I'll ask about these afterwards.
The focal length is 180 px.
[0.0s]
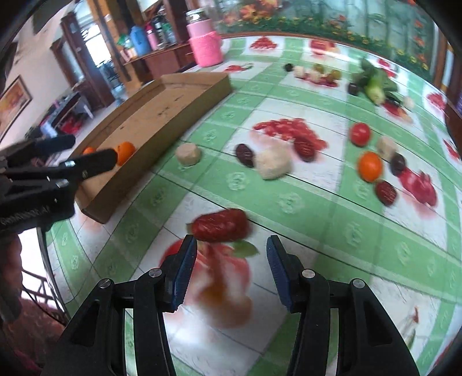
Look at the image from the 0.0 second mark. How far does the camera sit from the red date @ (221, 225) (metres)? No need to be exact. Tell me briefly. It's about 0.13 metres away.
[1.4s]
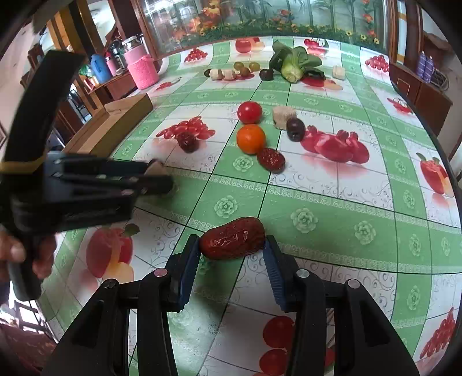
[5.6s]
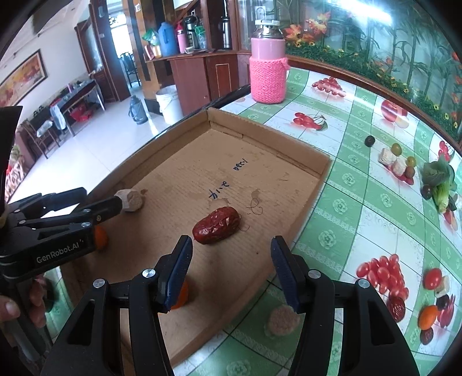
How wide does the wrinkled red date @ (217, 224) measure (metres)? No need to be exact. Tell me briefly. Close to 0.03 metres.
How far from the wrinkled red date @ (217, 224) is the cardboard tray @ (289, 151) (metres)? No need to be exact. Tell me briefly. Best guess: 0.13 metres.
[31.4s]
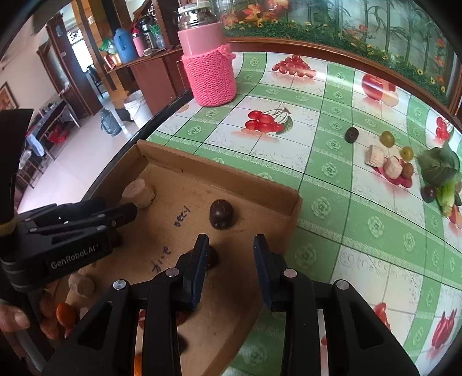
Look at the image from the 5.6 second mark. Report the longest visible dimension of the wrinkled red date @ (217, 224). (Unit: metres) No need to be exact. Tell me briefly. I'd guess 0.04 metres.
